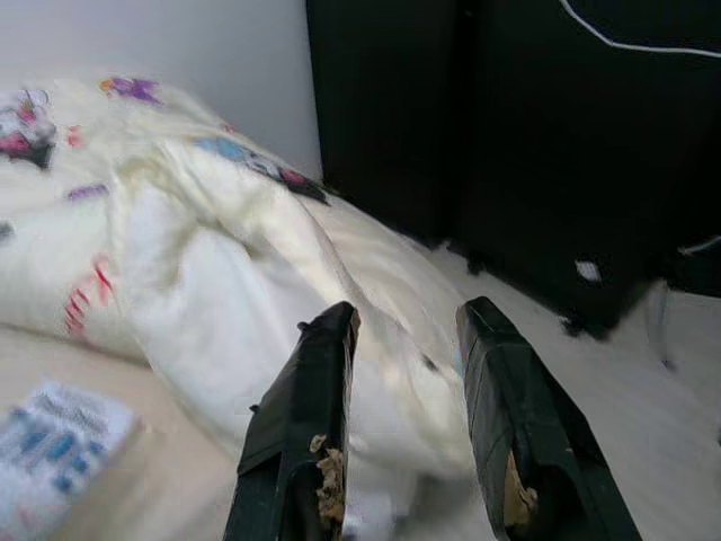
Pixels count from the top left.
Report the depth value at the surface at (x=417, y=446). That's 38 cm.
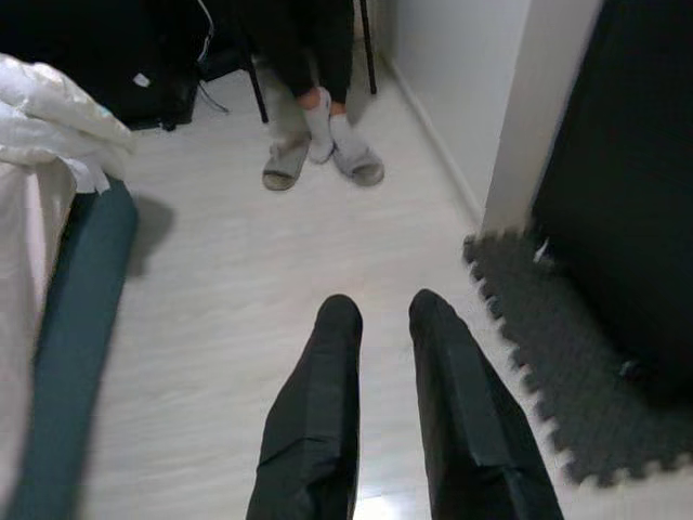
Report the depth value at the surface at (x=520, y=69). That's 76 cm.
